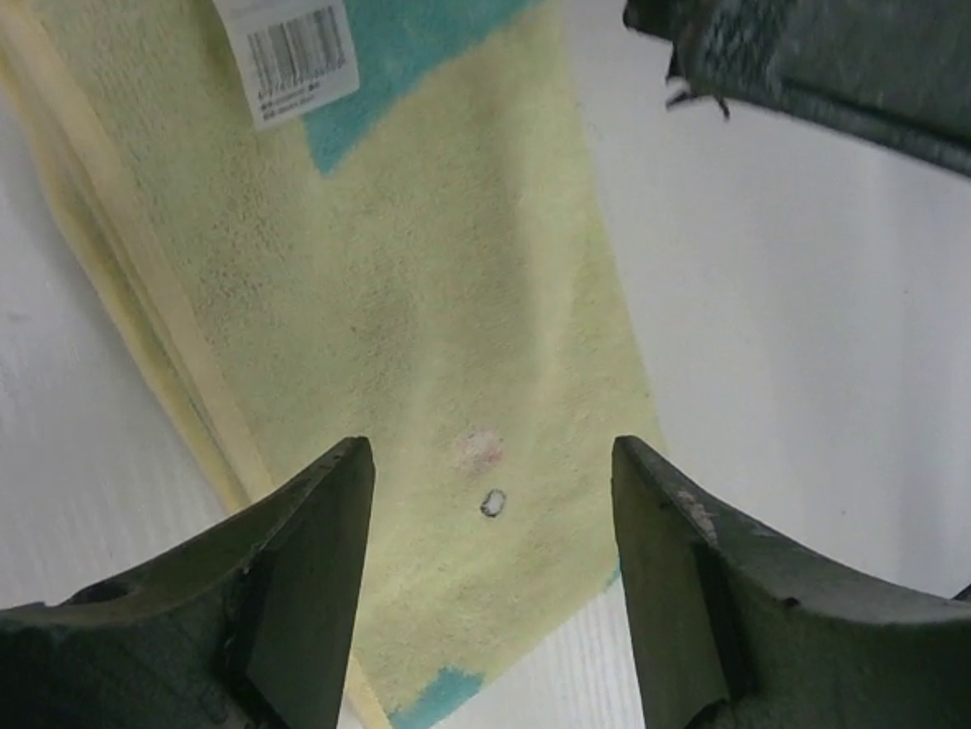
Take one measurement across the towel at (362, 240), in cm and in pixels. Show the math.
Physical size ~ 14.6 cm
Endpoints: (139, 366), (578, 120)
Size in the image = sqrt((578 - 139)**2 + (366 - 120)**2) = 503 px
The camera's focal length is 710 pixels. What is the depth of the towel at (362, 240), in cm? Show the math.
Distance = focal length * physical size / size in the image = 710 * 14.6 / 503 = 20.6 cm
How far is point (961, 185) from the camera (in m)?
0.35
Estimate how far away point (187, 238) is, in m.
0.17
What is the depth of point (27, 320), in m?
0.16
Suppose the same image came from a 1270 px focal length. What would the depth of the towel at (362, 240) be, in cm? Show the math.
Distance = focal length * physical size / size in the image = 1270 * 14.6 / 503 = 36.9 cm
